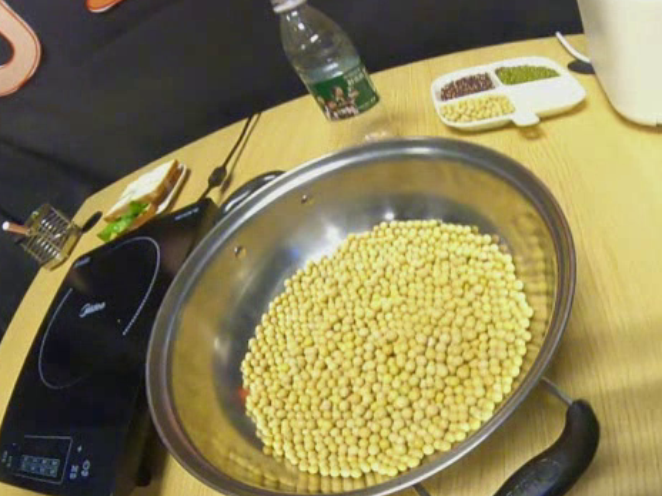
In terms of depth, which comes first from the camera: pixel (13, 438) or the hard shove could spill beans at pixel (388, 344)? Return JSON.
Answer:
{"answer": "hard shove could spill beans at pixel (388, 344)"}
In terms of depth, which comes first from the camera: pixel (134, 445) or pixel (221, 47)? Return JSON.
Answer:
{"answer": "pixel (134, 445)"}
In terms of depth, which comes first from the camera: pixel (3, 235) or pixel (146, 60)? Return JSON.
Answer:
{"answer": "pixel (146, 60)"}
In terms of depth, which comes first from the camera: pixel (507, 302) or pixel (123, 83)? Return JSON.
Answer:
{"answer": "pixel (507, 302)"}
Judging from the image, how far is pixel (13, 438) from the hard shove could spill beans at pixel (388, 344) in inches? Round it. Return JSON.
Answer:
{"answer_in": 14}
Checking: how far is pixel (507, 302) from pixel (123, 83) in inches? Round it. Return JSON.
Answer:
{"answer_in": 32}
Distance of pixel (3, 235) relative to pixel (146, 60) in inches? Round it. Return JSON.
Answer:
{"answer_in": 24}
